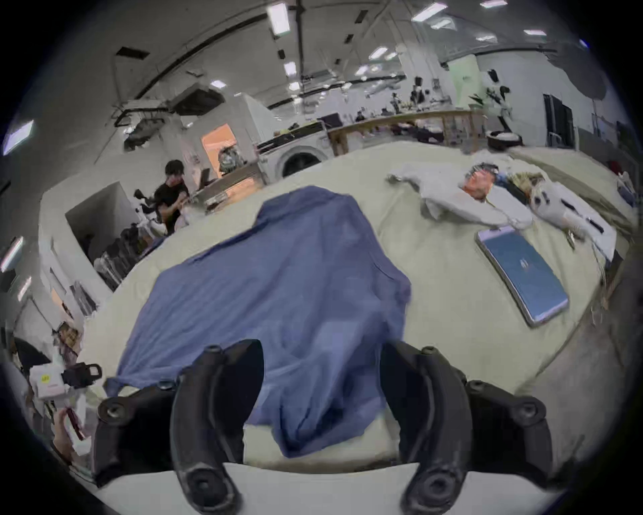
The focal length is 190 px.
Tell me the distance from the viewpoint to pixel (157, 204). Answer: 1.45 m or so.
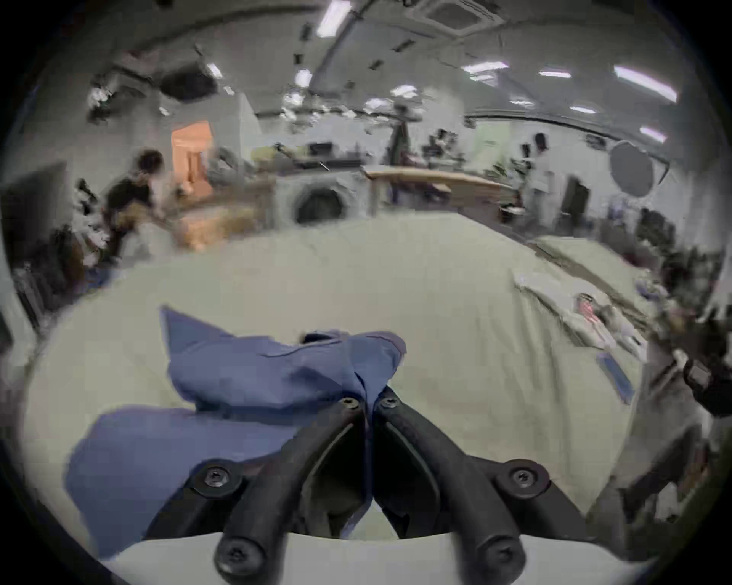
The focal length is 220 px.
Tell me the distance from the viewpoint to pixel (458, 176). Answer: 1.63 m or so.
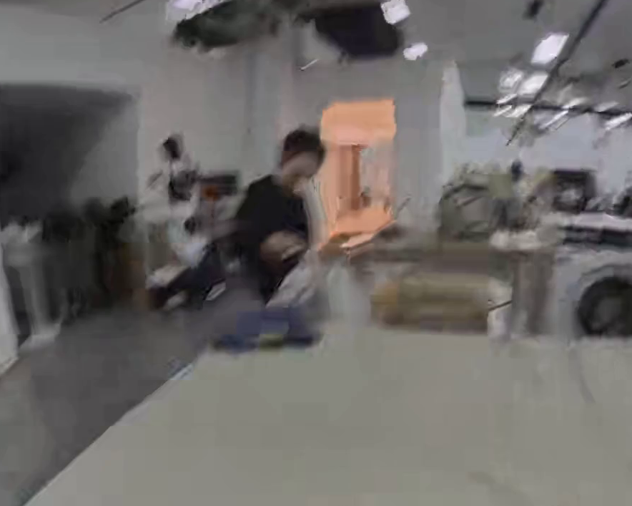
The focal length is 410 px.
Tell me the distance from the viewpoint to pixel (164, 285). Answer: 3.72 m or so.
